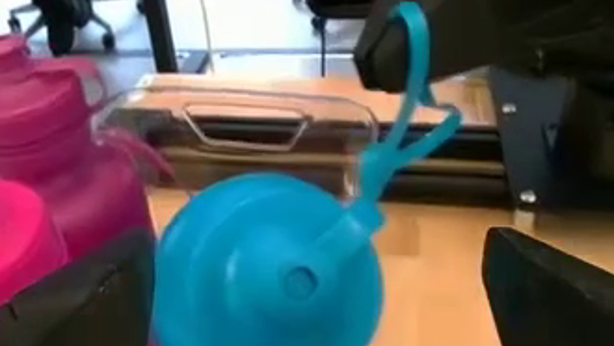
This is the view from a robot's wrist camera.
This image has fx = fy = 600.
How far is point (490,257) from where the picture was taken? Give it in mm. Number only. 108
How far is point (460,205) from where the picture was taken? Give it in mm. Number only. 431
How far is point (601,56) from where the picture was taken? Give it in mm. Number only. 350
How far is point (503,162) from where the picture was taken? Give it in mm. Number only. 439
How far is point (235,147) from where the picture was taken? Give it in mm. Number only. 479
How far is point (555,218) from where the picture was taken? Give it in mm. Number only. 417
